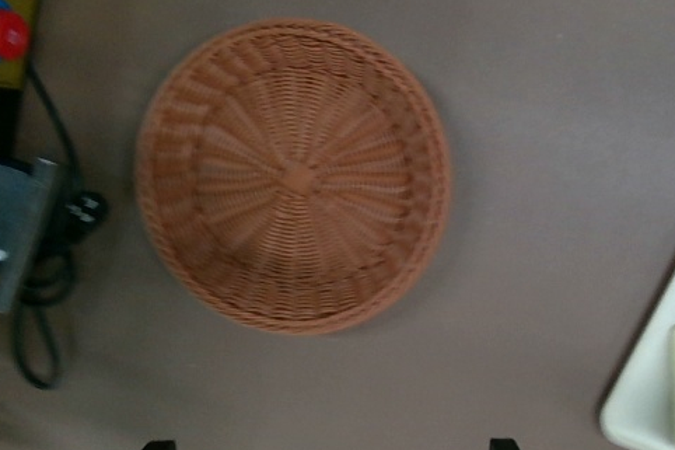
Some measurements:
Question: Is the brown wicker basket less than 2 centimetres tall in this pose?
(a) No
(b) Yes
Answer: a

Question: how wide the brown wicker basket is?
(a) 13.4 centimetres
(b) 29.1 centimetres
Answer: b

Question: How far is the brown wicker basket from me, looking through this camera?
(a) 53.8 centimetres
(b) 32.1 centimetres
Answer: a

